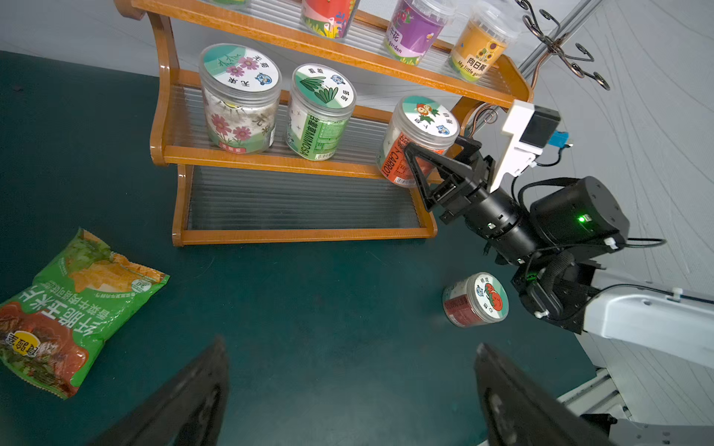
Comparing the seed container and the red-lidded jar, the more distant object is the red-lidded jar.
From where the picture was taken, the orange-brown shelf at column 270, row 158 is about 13.1 in away.
The estimated depth of the green snack packet from the camera is 11.1 in.
Straight-line distance, the green snack packet at column 77, row 309 to the red-lidded jar at column 475, row 301: 21.9 in.
